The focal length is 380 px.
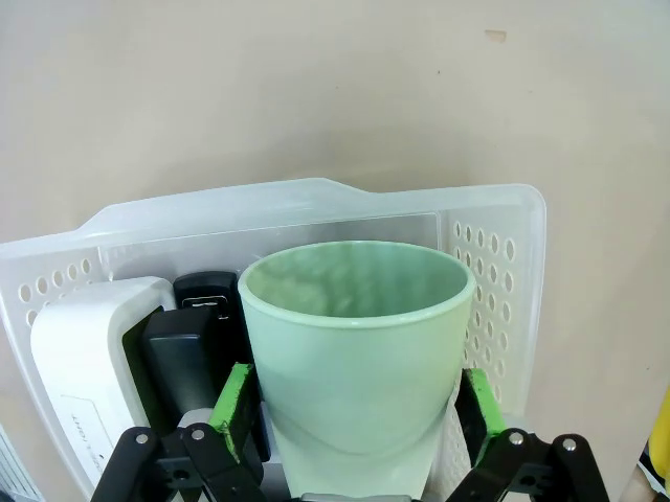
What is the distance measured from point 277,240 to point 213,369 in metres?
0.066

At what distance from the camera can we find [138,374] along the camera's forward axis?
0.422ft

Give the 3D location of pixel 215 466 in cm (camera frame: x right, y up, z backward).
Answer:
(-2.8, -5.0, -8.1)

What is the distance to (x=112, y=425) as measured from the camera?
0.127m

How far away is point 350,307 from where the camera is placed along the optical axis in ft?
0.446

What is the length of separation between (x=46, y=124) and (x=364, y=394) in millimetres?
244

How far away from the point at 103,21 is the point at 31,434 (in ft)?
1.135

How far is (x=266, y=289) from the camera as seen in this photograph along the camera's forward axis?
4.76 inches

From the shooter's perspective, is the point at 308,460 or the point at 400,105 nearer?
the point at 308,460

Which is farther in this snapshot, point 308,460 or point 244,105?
point 244,105

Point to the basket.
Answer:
[501, 224]

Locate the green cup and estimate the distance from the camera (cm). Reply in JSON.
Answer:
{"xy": [356, 355], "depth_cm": 9.1}

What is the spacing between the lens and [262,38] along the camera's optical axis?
0.164 metres

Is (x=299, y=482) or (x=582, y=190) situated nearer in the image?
(x=299, y=482)

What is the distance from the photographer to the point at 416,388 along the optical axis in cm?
9.9

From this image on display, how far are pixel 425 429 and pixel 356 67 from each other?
0.155 metres

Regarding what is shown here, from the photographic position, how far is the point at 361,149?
0.172 metres

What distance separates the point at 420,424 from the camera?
106mm

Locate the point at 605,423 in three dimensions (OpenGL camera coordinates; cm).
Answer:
(18.2, -10.6, -18.9)
